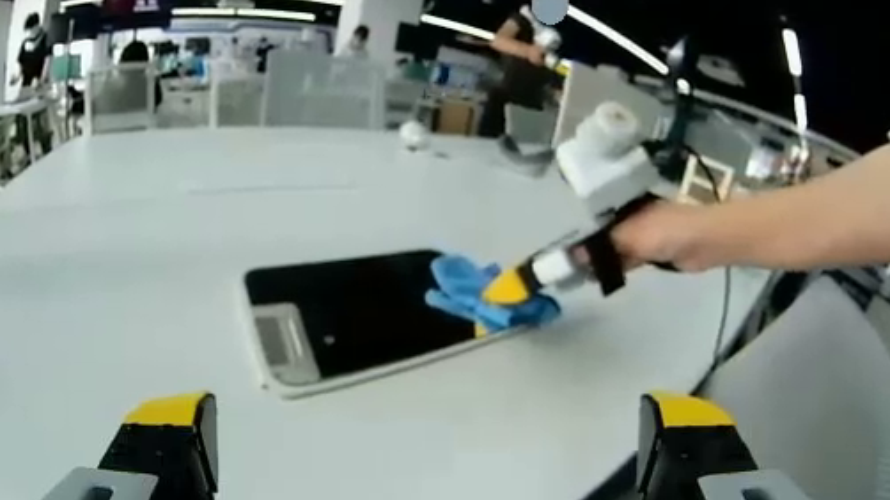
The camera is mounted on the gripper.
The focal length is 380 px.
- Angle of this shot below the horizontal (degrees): 25
